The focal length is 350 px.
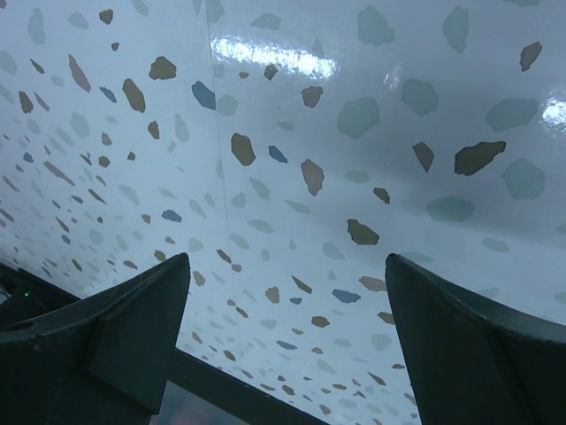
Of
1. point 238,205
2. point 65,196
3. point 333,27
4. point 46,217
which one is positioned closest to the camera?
point 333,27

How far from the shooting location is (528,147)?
0.127m

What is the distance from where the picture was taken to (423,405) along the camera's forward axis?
107 millimetres

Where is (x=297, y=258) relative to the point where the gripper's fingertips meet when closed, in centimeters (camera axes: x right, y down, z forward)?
(0.6, 0.7, 7.2)

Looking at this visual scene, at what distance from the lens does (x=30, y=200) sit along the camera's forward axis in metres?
0.340

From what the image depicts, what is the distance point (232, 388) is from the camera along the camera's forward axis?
1.359 feet

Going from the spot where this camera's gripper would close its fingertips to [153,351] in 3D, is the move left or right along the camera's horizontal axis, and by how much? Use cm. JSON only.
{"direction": "left", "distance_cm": 4.1}

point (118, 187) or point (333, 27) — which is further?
point (118, 187)

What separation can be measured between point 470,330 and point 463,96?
87mm

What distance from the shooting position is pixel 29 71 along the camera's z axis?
219 millimetres

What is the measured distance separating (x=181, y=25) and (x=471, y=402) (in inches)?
6.88

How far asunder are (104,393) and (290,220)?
13.6cm

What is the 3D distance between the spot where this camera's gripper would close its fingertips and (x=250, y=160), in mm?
65

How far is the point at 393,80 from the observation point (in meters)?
0.132

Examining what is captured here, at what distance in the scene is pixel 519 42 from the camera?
11.0 cm

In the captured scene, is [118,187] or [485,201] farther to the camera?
[118,187]

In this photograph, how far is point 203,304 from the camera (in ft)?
1.041

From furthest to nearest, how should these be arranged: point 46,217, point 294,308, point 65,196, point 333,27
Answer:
point 46,217 > point 65,196 > point 294,308 > point 333,27

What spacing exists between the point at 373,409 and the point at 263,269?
0.566ft

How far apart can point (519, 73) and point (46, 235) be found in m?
0.438

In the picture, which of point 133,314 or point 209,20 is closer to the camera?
point 133,314

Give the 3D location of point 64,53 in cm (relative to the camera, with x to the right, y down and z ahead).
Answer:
(-12.9, -9.4, 19.7)

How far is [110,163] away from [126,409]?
7.70 inches

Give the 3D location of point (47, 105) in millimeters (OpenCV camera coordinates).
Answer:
(-165, -76, 233)

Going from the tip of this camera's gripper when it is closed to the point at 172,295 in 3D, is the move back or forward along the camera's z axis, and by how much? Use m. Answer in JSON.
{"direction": "back", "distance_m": 0.025}

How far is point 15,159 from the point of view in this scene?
30.0cm

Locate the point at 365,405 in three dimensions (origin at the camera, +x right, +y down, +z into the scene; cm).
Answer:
(6.7, 16.7, 30.6)
